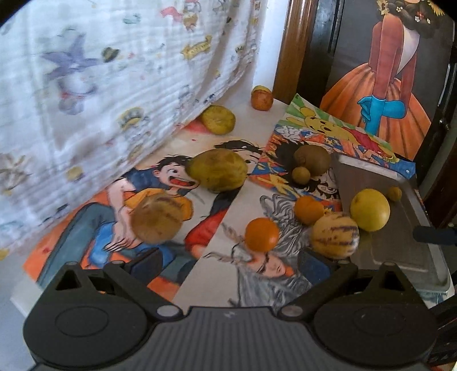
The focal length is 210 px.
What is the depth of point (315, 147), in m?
0.31
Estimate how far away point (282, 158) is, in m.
0.36
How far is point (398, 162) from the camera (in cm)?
38.6
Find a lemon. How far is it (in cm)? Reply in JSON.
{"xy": [370, 209], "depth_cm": 22.2}
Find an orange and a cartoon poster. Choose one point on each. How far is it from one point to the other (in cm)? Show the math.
Orange: at (262, 232), depth ≈ 19.5 cm
Cartoon poster: at (386, 81), depth ≈ 61.6 cm
Difference across the image ≈ 82.8 cm
Depth difference = 61.6 − 19.5 = 42.1 cm
Distance = √(difference across the image² + depth difference²) = √(82.8² + 42.1²) = 92.9 cm
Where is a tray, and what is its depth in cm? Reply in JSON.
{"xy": [351, 182], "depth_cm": 33.5}
